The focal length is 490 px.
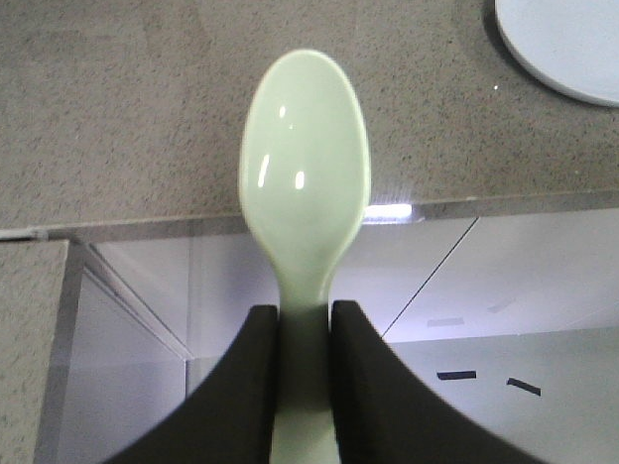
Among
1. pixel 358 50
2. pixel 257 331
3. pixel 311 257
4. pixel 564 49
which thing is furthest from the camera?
pixel 564 49

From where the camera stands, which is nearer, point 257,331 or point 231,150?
point 257,331

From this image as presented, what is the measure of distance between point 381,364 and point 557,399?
1277mm

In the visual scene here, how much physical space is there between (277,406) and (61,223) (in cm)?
34.5

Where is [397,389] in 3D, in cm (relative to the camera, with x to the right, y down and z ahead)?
(1.5, 2.6, 8.4)

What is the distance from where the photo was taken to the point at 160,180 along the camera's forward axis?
1.327ft

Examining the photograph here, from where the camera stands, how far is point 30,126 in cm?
42.6

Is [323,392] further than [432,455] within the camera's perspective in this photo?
Yes

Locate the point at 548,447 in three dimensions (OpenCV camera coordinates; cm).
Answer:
(53.2, 48.1, 112.7)

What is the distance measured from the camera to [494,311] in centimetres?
96.2

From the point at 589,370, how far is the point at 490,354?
0.235 metres

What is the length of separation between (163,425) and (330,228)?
0.221 ft

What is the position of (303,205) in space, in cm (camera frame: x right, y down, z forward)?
(-0.2, -0.7, 12.9)

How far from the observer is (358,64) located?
17.80 inches

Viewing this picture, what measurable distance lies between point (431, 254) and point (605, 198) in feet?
0.657

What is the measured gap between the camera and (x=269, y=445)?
0.239ft

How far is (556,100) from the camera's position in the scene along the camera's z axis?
0.490 m

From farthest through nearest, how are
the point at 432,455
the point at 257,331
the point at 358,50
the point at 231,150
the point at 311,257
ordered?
the point at 358,50
the point at 231,150
the point at 311,257
the point at 257,331
the point at 432,455

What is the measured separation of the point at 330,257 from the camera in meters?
0.122

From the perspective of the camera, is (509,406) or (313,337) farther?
(509,406)

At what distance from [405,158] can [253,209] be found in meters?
0.298

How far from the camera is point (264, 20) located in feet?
1.585

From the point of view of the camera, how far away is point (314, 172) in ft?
0.432
